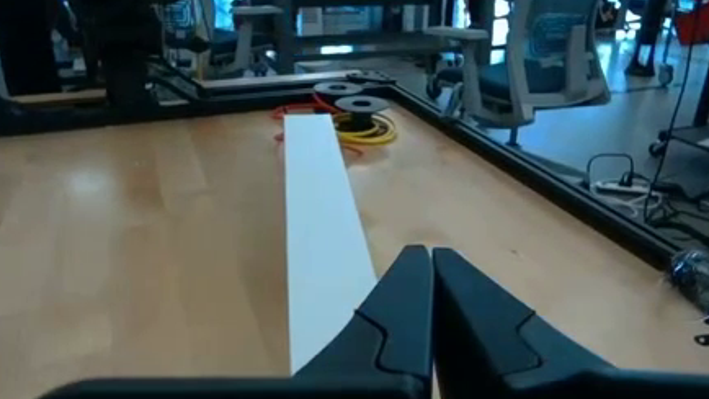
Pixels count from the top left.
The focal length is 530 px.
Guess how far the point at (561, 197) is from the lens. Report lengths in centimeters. Approximately 50.7 centimeters.
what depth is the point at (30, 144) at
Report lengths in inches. The depth is 24.7 inches.
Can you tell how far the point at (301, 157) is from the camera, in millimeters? Close to 474 millimeters.
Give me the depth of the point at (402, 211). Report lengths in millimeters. About 492 millimeters.
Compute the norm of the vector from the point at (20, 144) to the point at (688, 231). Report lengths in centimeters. roughly 216.0 centimeters
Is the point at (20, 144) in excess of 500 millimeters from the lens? Yes.
